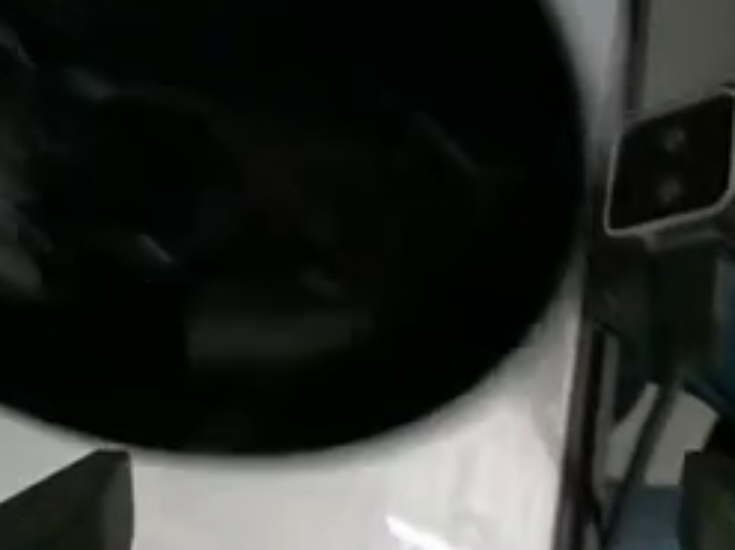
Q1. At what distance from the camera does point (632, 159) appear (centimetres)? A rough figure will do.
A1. 31

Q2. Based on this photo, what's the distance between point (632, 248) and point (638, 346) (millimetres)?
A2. 30

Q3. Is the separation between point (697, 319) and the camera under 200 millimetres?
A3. No.

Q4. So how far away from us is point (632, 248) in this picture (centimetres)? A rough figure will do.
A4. 30

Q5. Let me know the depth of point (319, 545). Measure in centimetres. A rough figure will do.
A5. 23

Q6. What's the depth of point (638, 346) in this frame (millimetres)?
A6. 293

